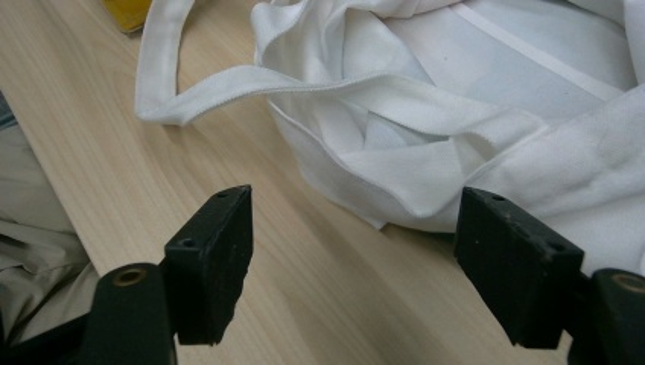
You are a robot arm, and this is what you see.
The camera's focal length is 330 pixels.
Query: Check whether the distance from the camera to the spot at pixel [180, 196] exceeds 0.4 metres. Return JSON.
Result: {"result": false}
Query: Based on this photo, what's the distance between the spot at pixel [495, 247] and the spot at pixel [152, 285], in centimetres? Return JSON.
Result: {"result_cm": 7.5}
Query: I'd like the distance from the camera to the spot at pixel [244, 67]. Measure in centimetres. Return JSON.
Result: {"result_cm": 15.9}
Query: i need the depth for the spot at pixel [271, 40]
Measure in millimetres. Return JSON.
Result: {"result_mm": 162}
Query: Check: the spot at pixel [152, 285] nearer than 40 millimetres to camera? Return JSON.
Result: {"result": false}
